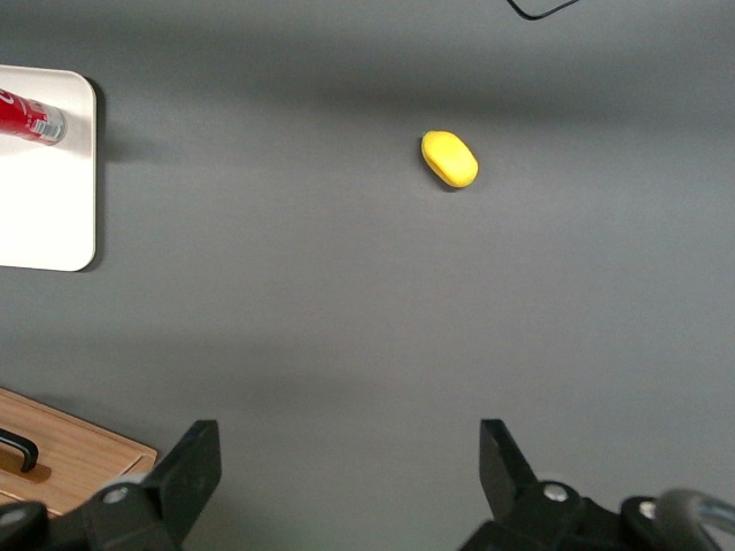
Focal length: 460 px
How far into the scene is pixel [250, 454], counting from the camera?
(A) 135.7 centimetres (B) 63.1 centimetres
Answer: (B) 63.1 centimetres
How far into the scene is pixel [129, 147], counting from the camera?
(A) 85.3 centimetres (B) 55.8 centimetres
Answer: (B) 55.8 centimetres
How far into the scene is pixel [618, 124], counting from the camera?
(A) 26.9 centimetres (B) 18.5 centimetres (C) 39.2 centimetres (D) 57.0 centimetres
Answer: (D) 57.0 centimetres
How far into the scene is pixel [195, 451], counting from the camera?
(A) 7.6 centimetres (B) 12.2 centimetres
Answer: (B) 12.2 centimetres
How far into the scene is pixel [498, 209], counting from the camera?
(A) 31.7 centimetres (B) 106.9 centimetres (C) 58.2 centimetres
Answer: (C) 58.2 centimetres
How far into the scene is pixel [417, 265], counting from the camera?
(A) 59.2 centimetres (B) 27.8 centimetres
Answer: (A) 59.2 centimetres
